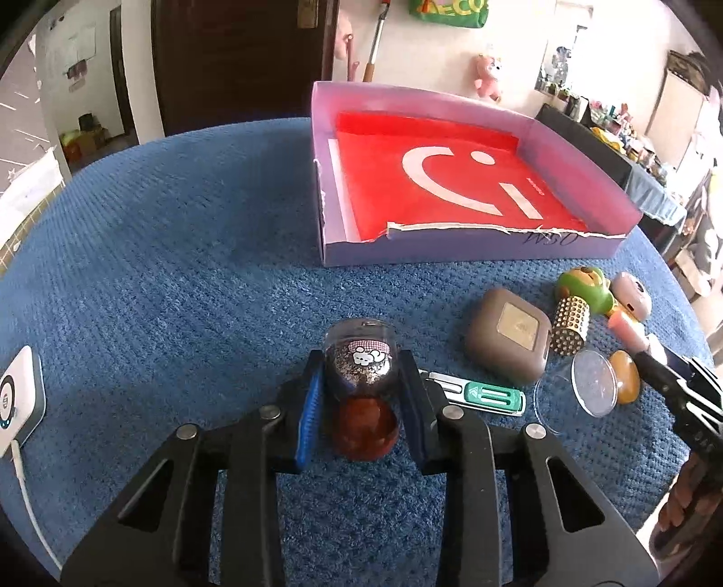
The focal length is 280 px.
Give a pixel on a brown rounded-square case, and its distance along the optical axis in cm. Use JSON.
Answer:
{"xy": [508, 337], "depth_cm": 12.4}

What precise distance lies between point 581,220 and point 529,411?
0.256 m

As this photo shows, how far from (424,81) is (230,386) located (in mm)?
1347

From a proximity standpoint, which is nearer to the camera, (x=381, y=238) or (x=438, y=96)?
(x=381, y=238)

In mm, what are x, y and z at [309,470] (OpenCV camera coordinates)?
(-20, 75, 95)

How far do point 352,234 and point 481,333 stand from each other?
103mm

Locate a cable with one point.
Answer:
[20, 471]

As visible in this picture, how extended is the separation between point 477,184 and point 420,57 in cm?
110.0

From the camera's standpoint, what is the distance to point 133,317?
0.126m

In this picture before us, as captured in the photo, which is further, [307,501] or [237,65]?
[237,65]

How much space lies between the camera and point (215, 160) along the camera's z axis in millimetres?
244

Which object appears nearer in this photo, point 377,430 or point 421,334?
point 377,430

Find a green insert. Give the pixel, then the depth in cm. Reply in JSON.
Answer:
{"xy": [478, 395], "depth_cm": 11.3}

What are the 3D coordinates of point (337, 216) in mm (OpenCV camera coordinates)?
(-15, -51, 193)

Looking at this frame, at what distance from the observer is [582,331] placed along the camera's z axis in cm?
12.3

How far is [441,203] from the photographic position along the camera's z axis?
0.718 ft

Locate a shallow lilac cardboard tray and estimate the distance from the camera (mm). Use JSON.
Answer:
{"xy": [452, 252], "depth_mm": 160}

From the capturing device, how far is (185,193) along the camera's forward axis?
0.206 meters

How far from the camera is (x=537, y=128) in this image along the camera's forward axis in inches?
11.31

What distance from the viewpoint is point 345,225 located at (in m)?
0.188

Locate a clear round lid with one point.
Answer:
(593, 382)

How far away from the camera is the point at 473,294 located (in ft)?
0.530

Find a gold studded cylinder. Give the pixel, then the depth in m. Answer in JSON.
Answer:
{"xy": [570, 325], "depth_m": 0.127}
